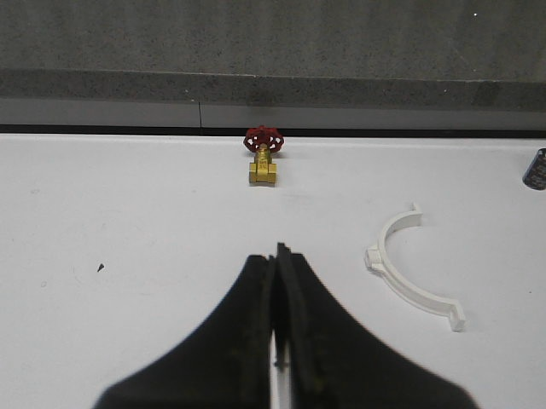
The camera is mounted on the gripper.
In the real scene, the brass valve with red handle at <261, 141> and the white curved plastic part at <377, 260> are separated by 21.8 cm, point to point.
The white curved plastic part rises 1.8 cm from the table.
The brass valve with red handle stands 4.1 cm high.
